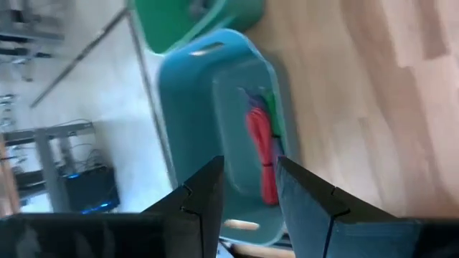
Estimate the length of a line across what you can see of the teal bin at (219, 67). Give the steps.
Actual span ≈ 27.8 cm
Edge pixels: (215, 31), (247, 242)
Apparent span = sqrt((247 - 215)^2 + (242 - 31)^2) = 213 px
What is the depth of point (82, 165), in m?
2.713
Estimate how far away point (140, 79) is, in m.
2.056
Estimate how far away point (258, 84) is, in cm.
39.1
